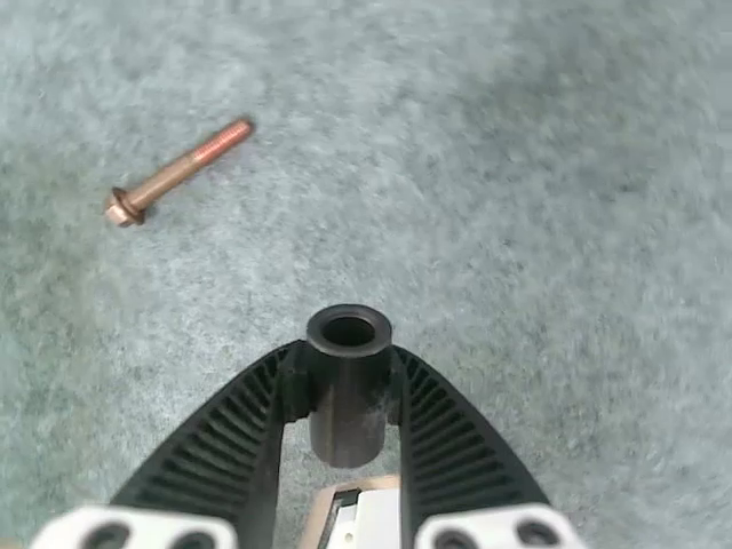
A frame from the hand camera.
1. Range to the point at (175, 165), in mm? Tell me briefly.
Estimated at 238 mm.
2. Can you estimate how far the point at (175, 165) is from the black sleeve at (348, 388), in mm? Tell me briefly.
That's roughly 169 mm.
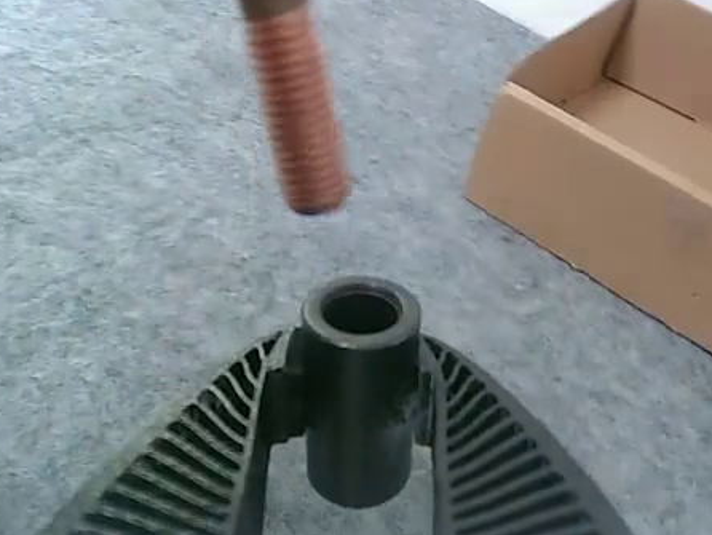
3. Range to the sleeve at (356, 439), in mm? Tell me briefly.
Estimated at 123 mm.
4. Can you estimate how far the sleeve at (356, 439) is from the point at (680, 406), in mm? Tell me briefly.
That's roughly 221 mm.
